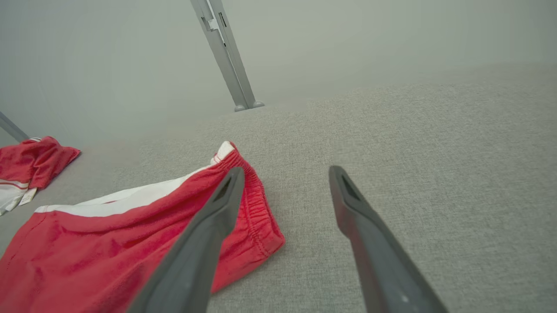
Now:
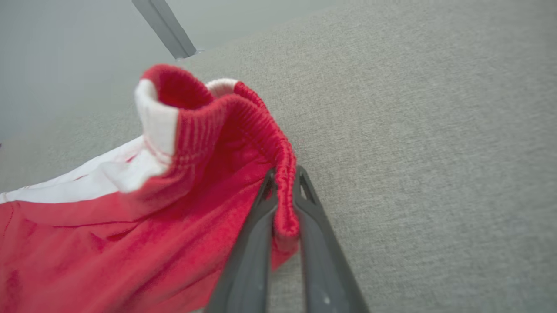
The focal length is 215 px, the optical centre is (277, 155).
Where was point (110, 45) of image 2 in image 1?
[186, 88]
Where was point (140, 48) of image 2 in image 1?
[210, 93]
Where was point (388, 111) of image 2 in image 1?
[464, 165]
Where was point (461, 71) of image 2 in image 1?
[519, 141]
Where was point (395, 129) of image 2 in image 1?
[473, 179]
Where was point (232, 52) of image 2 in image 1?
[312, 107]
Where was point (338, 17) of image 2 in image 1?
[403, 90]
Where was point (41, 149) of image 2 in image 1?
[136, 161]
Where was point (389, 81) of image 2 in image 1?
[460, 142]
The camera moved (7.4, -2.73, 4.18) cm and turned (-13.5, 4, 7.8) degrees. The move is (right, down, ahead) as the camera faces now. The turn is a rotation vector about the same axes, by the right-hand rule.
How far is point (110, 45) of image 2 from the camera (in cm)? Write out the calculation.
Same point in image 1: (186, 88)
Lens distortion: too large to triangulate
Estimated depth: about 56.6 cm
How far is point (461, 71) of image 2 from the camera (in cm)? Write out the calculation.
Same point in image 1: (519, 141)
Lens distortion: too large to triangulate
Estimated depth: about 16.2 cm
